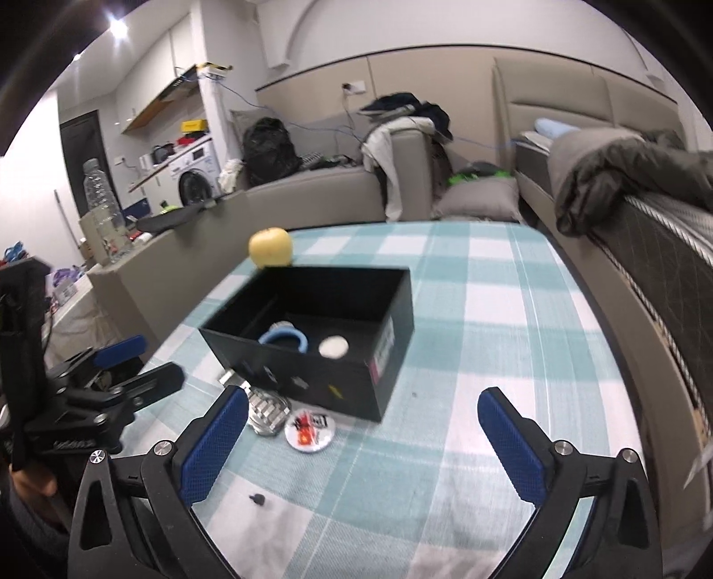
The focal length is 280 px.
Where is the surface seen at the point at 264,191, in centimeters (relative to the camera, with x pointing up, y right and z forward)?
(69.3, -59.6, 144.3)

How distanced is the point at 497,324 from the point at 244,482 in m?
0.282

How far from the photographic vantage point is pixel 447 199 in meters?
1.372

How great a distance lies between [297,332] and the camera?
0.293 metres

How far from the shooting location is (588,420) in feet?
0.511

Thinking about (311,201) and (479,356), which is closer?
(479,356)

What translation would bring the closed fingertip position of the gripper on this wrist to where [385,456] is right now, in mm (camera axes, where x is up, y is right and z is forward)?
(-72, 14, 51)

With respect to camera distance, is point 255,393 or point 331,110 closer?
point 255,393

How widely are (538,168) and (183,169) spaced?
2.479 m

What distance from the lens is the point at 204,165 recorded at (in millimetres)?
1635

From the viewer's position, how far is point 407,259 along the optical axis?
40.7 cm

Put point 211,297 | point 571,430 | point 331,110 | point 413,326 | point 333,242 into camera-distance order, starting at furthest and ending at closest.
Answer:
point 331,110, point 333,242, point 211,297, point 413,326, point 571,430

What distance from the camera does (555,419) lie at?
16.8cm

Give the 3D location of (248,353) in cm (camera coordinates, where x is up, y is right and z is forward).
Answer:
(-3.7, -9.5, 21.0)

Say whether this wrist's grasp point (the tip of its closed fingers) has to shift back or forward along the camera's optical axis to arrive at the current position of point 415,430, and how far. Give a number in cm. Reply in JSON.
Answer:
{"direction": "forward", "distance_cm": 6.5}

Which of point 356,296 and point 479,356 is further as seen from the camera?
point 356,296

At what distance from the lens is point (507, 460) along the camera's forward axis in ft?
0.247

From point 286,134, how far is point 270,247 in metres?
1.512

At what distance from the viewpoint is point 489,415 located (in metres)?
0.094

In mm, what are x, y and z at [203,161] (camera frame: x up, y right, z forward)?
(1128, -1235, 1621)

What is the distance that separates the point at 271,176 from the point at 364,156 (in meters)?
0.652

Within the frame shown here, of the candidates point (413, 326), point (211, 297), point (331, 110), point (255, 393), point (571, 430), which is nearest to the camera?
point (571, 430)

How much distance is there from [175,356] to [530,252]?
0.553 m

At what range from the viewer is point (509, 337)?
0.817 feet

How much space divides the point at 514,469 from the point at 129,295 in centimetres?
52.5

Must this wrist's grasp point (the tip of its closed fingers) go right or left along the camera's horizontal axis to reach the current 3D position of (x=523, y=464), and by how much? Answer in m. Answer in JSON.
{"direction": "right", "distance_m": 0.048}

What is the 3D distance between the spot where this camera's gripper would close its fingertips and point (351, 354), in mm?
140
